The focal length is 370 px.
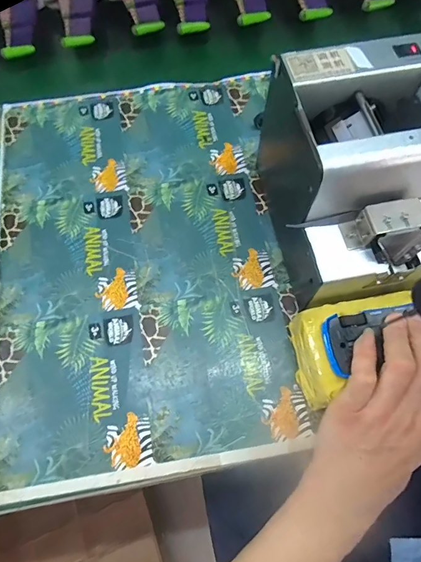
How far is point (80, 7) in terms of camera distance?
0.521m

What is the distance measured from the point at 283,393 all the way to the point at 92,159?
0.342m

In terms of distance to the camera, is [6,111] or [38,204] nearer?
[38,204]

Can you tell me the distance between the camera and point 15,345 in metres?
0.354

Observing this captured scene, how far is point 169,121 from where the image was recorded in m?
0.465

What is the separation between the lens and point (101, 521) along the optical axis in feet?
2.595

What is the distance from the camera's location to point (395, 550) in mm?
435

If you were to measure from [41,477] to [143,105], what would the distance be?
0.429m

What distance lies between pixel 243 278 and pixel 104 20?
17.93 inches

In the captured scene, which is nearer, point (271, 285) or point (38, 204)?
point (271, 285)

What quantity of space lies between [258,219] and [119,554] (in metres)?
0.805

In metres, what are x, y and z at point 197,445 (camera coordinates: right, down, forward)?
(-0.011, 0.144, 0.319)

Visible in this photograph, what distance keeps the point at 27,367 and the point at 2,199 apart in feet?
0.654

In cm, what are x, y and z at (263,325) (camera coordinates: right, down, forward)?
(5.2, 4.4, 36.3)

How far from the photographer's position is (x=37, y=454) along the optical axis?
1.037 ft

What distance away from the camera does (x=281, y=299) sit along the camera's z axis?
37.2cm

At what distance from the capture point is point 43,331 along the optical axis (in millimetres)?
359

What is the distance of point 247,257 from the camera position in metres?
0.391

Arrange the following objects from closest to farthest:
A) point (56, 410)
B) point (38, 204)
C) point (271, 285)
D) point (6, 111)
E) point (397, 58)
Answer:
1. point (397, 58)
2. point (56, 410)
3. point (271, 285)
4. point (38, 204)
5. point (6, 111)

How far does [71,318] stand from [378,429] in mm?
290

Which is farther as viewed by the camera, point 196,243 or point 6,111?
point 6,111

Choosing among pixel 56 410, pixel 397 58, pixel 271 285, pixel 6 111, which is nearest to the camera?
pixel 397 58

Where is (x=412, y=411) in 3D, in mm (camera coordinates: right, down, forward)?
(150, 97, 270)
